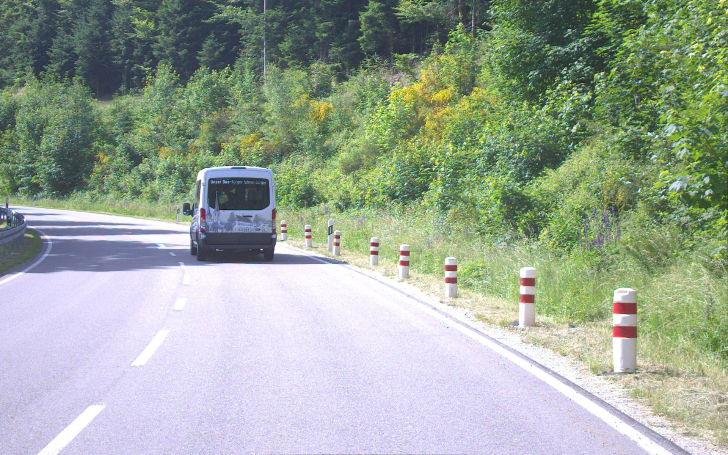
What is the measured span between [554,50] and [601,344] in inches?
1074

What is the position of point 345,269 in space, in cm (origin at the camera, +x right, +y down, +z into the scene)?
(-35, 105, 2948)

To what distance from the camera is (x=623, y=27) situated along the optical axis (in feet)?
119

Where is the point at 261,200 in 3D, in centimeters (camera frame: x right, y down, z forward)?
(-252, -56, 3261)

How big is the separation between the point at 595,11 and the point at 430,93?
31.6m

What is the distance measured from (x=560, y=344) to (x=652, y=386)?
3351 millimetres

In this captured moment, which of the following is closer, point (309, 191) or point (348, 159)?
point (309, 191)

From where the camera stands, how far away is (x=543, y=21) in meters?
40.8

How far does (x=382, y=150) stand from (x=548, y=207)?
3867cm

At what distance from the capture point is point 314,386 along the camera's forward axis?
35.8 feet

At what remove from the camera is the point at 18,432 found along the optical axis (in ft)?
28.4

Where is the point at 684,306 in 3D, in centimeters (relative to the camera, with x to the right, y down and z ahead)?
(372, 95, 1493)

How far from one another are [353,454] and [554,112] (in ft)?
95.6

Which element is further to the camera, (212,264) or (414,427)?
(212,264)

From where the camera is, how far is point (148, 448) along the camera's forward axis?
815 centimetres

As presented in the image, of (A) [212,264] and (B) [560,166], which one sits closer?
(A) [212,264]

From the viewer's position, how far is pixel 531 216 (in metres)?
30.3

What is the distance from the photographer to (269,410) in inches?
382

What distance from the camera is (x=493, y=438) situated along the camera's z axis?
28.4 feet

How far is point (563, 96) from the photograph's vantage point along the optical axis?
36.8 meters

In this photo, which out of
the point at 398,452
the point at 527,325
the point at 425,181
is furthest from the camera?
the point at 425,181

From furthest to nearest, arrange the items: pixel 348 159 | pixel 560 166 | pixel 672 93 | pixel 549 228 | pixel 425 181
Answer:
pixel 348 159
pixel 425 181
pixel 560 166
pixel 549 228
pixel 672 93

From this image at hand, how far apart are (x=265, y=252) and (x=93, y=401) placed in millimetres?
23609
